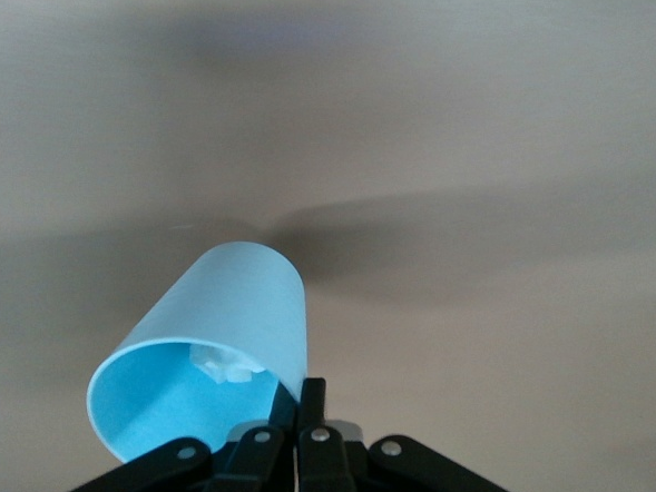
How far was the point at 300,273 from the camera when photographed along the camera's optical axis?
25.6cm

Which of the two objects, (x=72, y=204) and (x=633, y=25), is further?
(x=72, y=204)

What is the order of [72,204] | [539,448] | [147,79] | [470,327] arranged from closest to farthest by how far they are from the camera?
[147,79] < [72,204] < [470,327] < [539,448]

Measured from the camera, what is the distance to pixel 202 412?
19.6 cm

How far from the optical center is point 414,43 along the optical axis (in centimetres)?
18.8

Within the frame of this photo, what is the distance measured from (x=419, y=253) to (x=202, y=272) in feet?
0.40

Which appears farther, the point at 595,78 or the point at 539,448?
the point at 539,448

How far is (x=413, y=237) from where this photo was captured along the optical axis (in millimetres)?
239

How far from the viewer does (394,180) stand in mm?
222

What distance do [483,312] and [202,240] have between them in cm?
17.4

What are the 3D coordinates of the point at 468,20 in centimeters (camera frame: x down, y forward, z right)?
(-9.7, 18.2, 6.0)

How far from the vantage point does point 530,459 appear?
334 mm

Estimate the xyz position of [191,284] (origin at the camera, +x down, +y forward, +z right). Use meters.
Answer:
(0.016, 0.175, -0.055)

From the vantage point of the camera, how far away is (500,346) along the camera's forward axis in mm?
276

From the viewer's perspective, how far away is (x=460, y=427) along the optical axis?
319 mm

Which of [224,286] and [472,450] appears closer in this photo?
[224,286]

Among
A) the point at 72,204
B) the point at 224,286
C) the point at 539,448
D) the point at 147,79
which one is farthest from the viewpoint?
the point at 539,448

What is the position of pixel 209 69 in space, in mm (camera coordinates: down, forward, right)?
(-82, 199, -55)

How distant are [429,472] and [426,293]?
6.46 inches

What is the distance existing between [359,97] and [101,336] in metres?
0.23

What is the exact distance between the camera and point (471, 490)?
0.09 meters

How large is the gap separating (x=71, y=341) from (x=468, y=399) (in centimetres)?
27.9

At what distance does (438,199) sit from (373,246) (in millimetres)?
44
